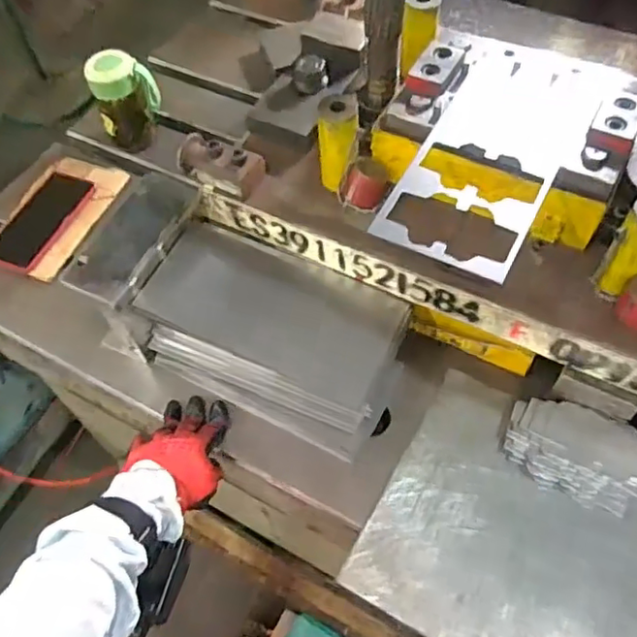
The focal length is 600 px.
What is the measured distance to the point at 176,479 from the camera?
52.2 cm

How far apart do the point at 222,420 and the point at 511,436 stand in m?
0.30

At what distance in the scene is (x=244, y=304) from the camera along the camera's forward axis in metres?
0.67

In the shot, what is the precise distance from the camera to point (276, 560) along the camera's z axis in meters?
1.31

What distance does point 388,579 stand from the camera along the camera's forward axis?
56.1 centimetres

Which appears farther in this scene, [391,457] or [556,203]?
[391,457]

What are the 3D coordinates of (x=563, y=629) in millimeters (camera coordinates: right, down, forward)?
(224, 283, 540)

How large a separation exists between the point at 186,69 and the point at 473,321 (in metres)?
0.70

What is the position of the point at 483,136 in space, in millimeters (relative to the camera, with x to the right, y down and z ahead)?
(157, -172, 571)

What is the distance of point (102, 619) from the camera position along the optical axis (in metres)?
0.40

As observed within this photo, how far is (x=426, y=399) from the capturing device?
25.98 inches

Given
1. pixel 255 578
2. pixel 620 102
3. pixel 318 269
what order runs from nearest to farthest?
1. pixel 620 102
2. pixel 318 269
3. pixel 255 578

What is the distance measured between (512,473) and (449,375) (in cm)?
12.4

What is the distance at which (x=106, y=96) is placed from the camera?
2.678ft

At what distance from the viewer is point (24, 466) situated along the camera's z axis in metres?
1.62

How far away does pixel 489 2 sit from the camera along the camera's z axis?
1.44 m

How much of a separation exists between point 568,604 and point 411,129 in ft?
1.56

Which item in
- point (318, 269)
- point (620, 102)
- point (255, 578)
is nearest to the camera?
point (620, 102)

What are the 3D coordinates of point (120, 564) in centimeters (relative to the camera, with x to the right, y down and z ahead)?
(-14.0, 17.6, 42.7)

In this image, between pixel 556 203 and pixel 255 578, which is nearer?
pixel 556 203

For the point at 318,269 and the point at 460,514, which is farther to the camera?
the point at 318,269

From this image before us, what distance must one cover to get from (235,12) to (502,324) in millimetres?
810

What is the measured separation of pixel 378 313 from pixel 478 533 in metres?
0.25
